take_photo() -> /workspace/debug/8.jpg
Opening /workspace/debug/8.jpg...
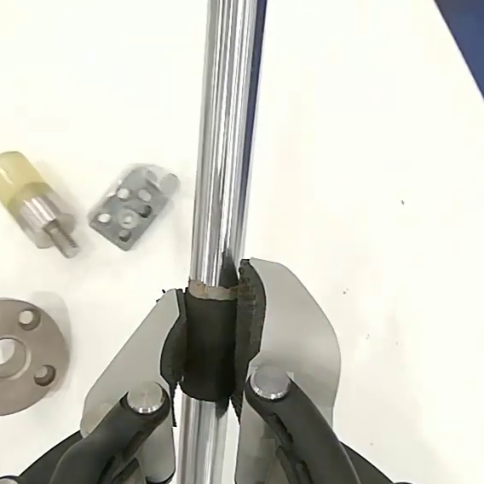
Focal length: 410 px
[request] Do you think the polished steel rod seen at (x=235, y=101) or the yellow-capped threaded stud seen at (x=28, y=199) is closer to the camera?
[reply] polished steel rod
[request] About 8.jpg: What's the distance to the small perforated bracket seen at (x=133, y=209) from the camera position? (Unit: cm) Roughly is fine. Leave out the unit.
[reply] 20
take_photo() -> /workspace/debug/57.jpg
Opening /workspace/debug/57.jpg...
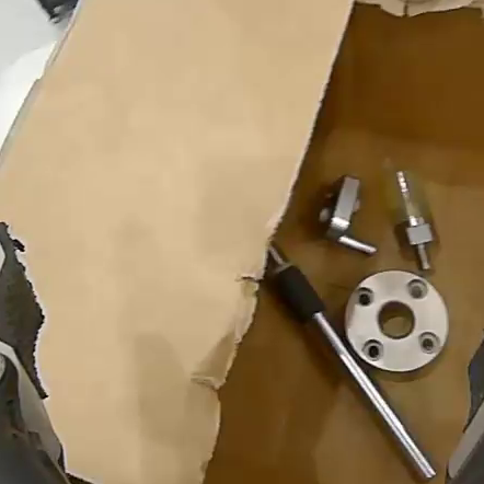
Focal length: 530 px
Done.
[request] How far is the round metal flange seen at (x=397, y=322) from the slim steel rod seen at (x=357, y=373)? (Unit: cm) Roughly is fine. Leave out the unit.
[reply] 4
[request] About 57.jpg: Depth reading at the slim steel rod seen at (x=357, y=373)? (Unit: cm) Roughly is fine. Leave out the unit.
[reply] 29
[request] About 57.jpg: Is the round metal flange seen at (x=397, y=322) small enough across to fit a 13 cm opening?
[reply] yes
